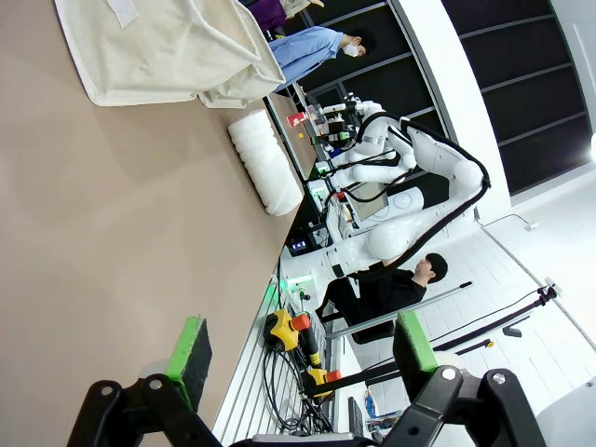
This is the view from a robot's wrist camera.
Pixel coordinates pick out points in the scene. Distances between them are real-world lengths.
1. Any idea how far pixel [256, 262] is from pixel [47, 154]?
37cm
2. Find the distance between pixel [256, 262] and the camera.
54cm
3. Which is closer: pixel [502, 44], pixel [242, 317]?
Pixel [242, 317]
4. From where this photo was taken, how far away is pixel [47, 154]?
21cm
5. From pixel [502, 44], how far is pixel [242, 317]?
464cm
